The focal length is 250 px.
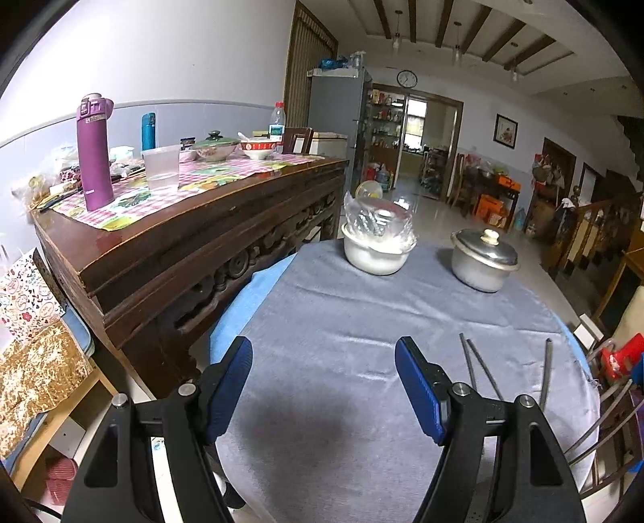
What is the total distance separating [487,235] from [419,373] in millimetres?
621

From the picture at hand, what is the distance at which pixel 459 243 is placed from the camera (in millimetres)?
559

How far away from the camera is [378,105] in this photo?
3.731 meters

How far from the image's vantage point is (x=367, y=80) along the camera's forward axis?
229.6cm

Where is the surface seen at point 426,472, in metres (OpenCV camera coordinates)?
(0.127, 0.238, 0.207)

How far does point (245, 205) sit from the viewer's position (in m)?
0.402

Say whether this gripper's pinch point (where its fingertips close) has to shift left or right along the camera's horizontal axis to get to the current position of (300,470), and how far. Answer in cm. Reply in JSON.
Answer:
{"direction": "left", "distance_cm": 2.3}

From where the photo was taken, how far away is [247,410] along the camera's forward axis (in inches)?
10.66

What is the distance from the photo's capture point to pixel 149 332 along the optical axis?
0.872 feet

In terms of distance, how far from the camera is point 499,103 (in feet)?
9.050

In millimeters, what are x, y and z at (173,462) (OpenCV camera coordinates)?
(-39, 49, 42)

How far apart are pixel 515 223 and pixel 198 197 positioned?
517.4 centimetres

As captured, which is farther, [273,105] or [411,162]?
[411,162]

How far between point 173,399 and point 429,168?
17.127 feet

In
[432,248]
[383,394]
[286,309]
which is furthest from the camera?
[432,248]

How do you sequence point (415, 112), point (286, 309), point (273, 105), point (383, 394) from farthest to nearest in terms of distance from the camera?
point (415, 112) → point (273, 105) → point (286, 309) → point (383, 394)

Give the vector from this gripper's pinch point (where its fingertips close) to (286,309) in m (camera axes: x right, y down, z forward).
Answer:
(-0.062, 0.024, 0.310)

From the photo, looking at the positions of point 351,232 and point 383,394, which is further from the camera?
point 351,232

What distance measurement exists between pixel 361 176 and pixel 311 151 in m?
2.109

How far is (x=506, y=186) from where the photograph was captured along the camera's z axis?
9.663 ft

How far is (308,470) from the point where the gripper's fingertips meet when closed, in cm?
20.2

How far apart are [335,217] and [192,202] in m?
0.765

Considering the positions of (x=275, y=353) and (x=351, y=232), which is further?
(x=351, y=232)

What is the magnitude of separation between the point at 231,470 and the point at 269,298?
1.020 feet

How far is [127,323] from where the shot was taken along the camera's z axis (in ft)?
0.732

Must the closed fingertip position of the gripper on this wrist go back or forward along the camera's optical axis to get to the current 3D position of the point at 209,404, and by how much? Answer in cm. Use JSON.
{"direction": "back", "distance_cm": 6.3}

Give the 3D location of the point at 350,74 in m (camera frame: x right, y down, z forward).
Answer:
(0.338, -2.336, 2.141)
